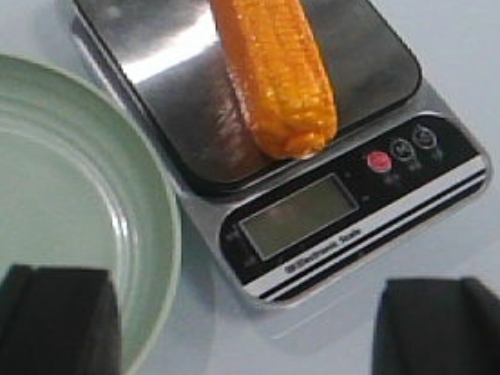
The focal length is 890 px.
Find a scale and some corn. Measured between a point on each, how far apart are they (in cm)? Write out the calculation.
Scale: pixel (285, 227), depth ≈ 40.1 cm
Corn: pixel (278, 69), depth ≈ 38.1 cm
Difference across the image ≈ 7.0 cm
Depth difference = 40.1 - 38.1 = 2.0 cm
Distance = sqrt(difference across the image^2 + depth difference^2) = sqrt(7.0^2 + 2.0^2) = 7.3 cm
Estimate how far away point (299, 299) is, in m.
0.385
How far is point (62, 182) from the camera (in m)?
0.414
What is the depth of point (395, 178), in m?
0.424
